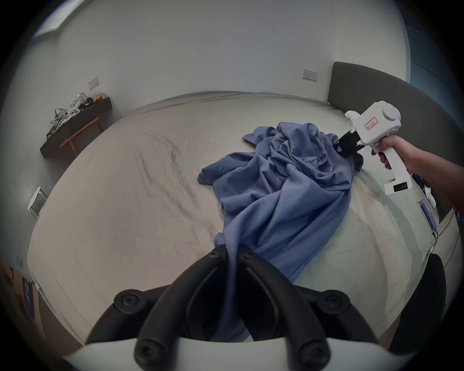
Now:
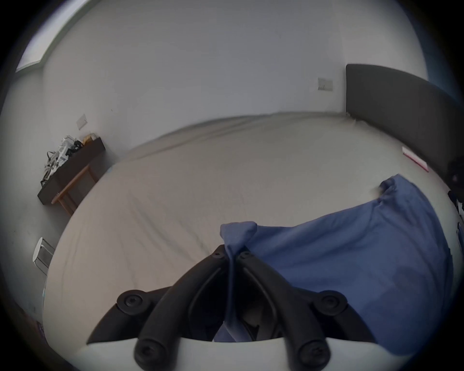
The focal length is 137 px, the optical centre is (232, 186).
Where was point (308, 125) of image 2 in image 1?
[281, 101]
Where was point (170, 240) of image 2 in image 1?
[167, 137]
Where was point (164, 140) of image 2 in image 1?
[166, 102]
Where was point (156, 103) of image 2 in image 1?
[164, 73]
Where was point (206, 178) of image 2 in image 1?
[195, 117]
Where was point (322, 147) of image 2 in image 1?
[282, 111]
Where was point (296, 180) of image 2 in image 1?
[250, 120]
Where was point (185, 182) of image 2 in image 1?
[181, 118]
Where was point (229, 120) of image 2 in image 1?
[221, 92]
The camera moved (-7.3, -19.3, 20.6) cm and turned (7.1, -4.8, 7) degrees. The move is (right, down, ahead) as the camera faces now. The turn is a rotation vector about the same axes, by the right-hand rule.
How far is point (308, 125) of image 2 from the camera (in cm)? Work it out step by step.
In image 1: (281, 101)
Lens distortion: too large to triangulate
Depth ~ 63.3 cm
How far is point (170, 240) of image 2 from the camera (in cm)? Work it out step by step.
In image 1: (167, 137)
Lens distortion: too large to triangulate
Depth ~ 24.1 cm
